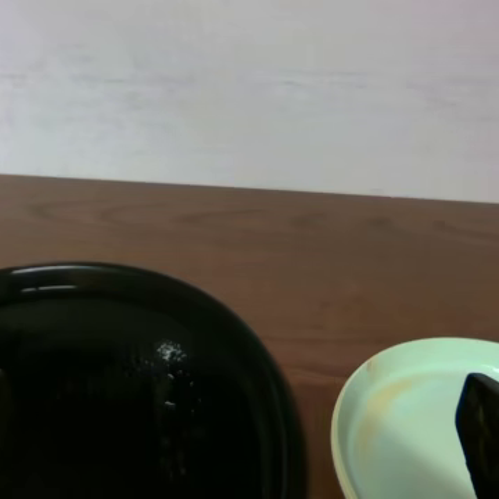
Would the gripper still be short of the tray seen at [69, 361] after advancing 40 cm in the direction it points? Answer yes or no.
no
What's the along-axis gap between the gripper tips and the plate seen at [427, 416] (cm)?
14.0 cm more.
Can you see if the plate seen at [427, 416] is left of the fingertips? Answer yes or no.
no
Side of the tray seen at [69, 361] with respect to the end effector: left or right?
Hmm, left.
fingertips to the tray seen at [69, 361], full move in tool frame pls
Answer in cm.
Move 11.6 cm left, 13.6 cm down and 18.6 cm forward.
